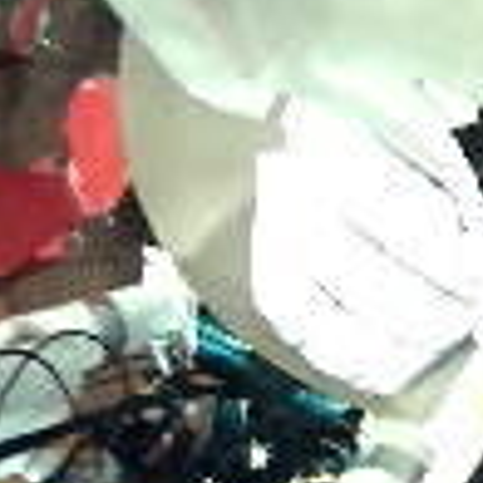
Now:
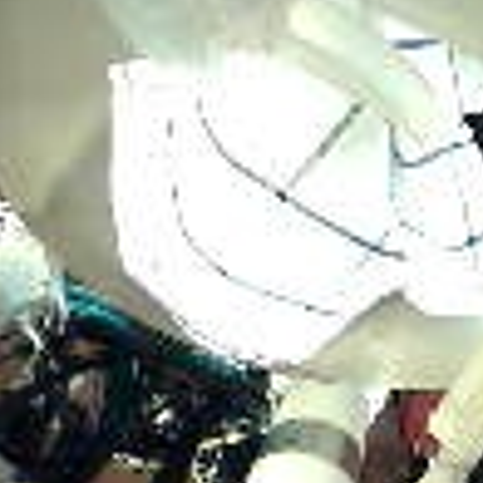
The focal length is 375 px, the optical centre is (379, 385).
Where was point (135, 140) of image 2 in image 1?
[274, 207]
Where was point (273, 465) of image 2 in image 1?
[354, 477]
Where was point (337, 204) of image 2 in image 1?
[423, 255]
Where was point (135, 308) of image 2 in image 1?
[259, 343]
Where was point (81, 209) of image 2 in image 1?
[227, 255]
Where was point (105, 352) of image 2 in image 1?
[223, 386]
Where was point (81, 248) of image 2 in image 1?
[226, 288]
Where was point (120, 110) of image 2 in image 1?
[263, 185]
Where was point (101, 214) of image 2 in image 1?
[243, 261]
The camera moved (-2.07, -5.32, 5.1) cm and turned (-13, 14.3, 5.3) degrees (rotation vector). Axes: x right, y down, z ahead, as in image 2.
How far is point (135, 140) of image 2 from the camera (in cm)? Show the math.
Same point in image 1: (274, 207)
Lens distortion: too large to triangulate
Depth ≈ 23.1 cm
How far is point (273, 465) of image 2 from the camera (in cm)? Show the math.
Same point in image 1: (354, 477)
Lens distortion: small
Corrected for the turn = (354, 477) rotated by (13, -14.3, -5.3) degrees = (263, 398)
Disparity in y = 398 − 465 = -67 px
Pixels from centre = 398 − 385 = 13 px
Depth = (focal length × move down − pixels from centre × move ahead) / disparity = (375 × (-5.32) − 13 × 5.1) / (-67) = (-1995 − 66.3) / (-67) = -2061.3 / (-67) = 30.8 cm
